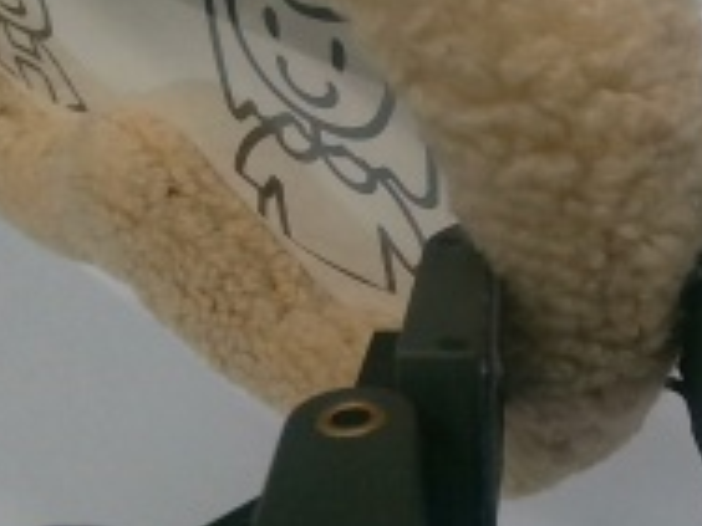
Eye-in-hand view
Between pixel [117, 173] and pixel [528, 195], the more distant from the lens is pixel [117, 173].
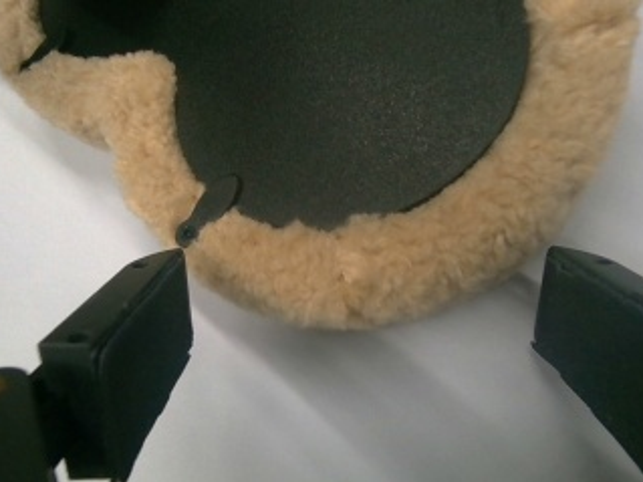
Between pixel [95, 152] and pixel [466, 103], the more distant from the lens is pixel [95, 152].
